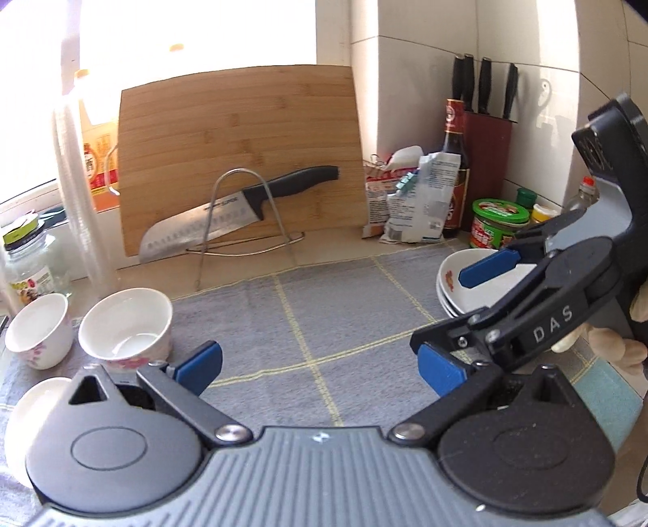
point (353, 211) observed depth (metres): 0.417
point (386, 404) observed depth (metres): 0.238
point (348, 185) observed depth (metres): 0.408
